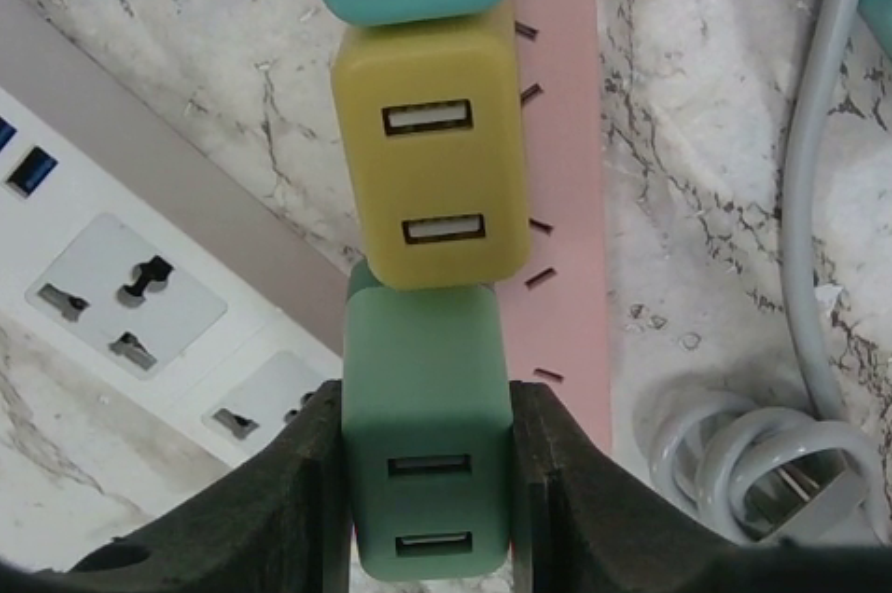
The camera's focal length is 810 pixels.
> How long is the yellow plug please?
4cm
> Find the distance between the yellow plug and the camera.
11cm
